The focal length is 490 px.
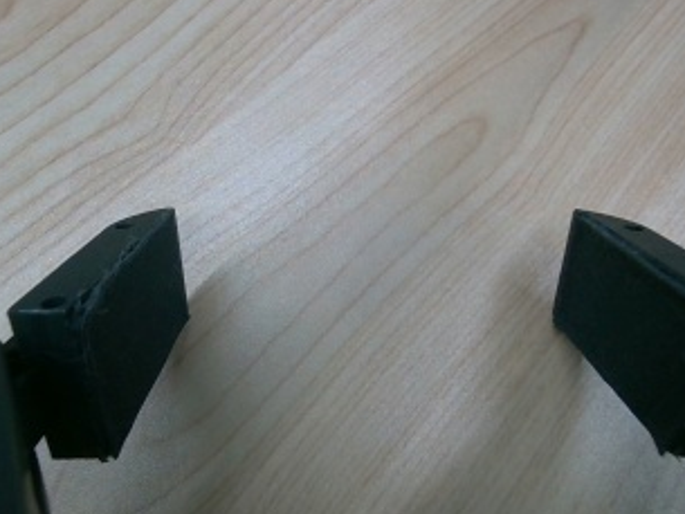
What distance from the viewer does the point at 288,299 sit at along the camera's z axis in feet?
0.35

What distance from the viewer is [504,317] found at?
10.5cm

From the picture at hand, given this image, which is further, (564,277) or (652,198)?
(652,198)

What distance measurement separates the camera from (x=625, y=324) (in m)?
0.08

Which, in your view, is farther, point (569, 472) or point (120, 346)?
point (569, 472)

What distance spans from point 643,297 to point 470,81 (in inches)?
3.06

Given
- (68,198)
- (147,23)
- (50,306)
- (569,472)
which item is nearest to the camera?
(50,306)

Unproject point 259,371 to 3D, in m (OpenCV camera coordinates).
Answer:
(-0.017, 0.023, 0.099)

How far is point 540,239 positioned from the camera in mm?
113

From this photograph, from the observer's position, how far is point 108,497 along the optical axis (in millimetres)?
90

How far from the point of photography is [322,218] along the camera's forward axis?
0.11 metres

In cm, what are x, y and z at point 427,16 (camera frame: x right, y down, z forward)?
(2.4, -6.8, 13.9)

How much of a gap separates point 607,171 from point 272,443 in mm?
101

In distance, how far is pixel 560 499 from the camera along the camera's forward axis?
9.1cm

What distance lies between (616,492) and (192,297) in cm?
9.3

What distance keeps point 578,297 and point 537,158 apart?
45 mm

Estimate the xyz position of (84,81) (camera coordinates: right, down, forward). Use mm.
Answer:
(-67, -46, 127)

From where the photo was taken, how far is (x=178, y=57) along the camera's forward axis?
5.13 inches

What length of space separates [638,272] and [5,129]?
0.14 metres

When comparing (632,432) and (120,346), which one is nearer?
(120,346)

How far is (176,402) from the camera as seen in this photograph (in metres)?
0.10

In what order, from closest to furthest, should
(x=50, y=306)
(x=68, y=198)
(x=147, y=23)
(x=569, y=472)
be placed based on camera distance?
(x=50, y=306)
(x=569, y=472)
(x=68, y=198)
(x=147, y=23)

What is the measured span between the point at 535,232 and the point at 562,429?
4.4cm
